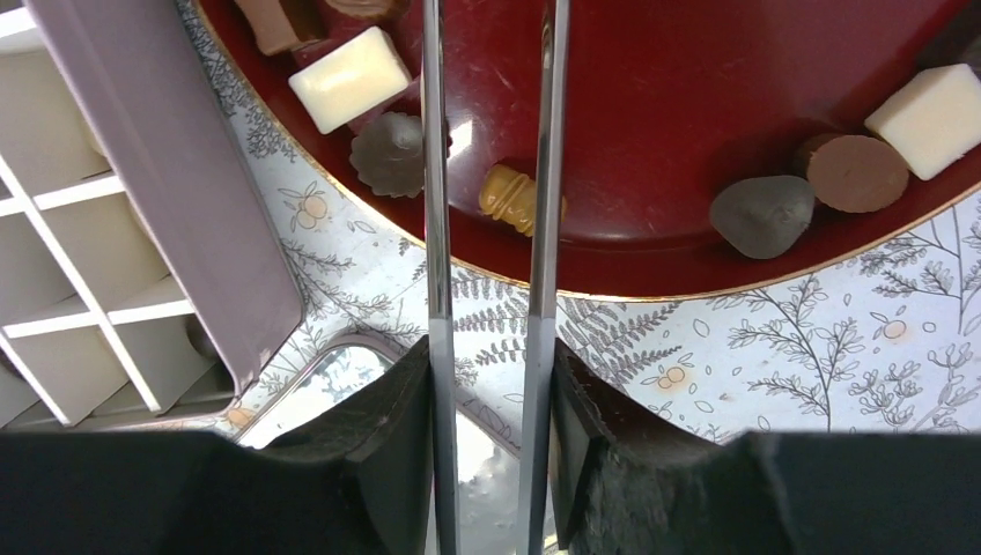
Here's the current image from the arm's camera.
Prompt: To sit in the horizontal centre of the image, should the chocolate at (853, 168) move right or left?
Response: Left

Prompt: Compared to the chocolate at (853, 168), is the red plate at (709, 80) down or up on screen?
Response: Up

Prompt: Is the chocolate at (853, 168) more than 0.064 meters wide from edge to edge?
Response: No

